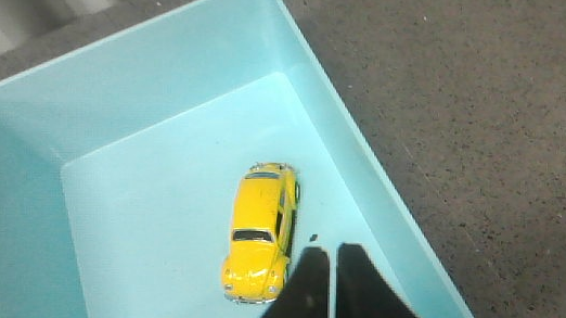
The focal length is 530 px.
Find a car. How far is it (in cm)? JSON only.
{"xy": [256, 264], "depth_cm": 37.0}
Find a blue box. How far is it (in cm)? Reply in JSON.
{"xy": [118, 147], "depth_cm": 46.9}
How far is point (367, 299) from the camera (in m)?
0.09
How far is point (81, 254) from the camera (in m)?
0.42
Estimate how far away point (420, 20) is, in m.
0.52
